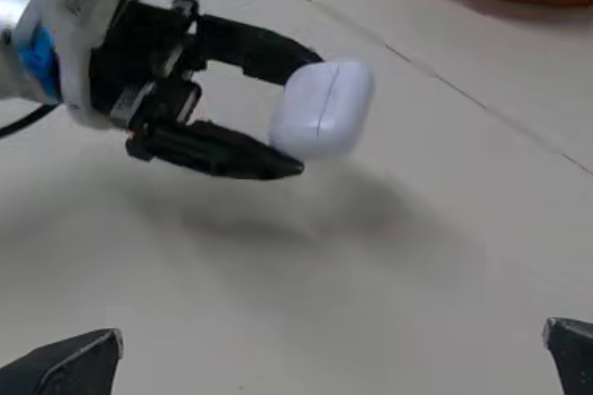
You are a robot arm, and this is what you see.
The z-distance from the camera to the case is 29.8 centimetres.
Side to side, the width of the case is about 4.5 centimetres.
